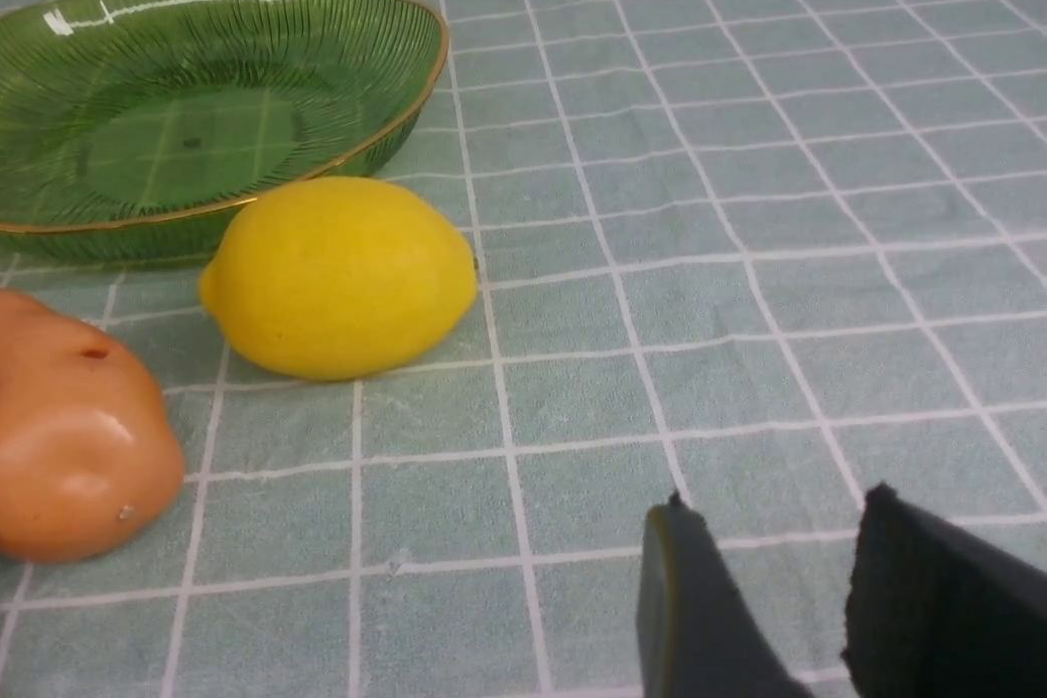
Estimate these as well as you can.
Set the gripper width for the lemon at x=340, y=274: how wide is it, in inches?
3.5
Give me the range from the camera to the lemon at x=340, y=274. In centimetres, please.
27.6
